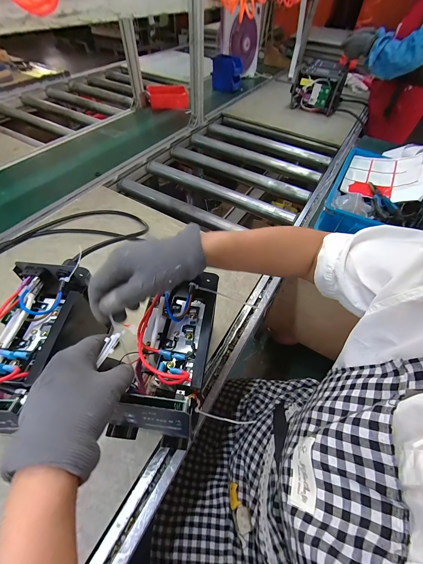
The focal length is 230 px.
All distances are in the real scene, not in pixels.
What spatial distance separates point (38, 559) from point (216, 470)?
49.0 cm

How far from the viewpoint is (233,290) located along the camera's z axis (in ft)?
1.772

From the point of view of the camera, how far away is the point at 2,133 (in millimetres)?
937

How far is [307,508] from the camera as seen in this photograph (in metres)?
0.230

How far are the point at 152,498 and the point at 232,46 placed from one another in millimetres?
1905

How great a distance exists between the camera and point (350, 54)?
1244 mm

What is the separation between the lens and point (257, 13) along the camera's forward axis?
1.324 metres

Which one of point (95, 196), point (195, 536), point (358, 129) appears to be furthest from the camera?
point (358, 129)

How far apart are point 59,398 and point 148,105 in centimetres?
138.1

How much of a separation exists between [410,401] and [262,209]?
0.659m

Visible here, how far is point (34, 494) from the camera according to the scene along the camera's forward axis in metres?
0.149

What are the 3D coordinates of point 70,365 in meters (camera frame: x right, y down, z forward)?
(-0.128, 0.076, 0.209)

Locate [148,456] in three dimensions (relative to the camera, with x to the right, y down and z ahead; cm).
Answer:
(-9.8, 27.0, 35.6)

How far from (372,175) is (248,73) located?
1.356m

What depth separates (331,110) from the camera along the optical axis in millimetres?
1215

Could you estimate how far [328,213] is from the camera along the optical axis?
0.586 m

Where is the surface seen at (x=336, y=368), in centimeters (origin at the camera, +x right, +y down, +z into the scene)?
(18.1, 12.5, 33.3)

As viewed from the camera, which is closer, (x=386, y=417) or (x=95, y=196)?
(x=386, y=417)

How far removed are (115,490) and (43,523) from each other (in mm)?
238

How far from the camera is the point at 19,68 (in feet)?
4.442

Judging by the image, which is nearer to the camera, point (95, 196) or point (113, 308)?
point (113, 308)

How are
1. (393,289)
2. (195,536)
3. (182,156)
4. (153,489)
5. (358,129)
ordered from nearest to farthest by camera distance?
(393,289)
(153,489)
(195,536)
(182,156)
(358,129)
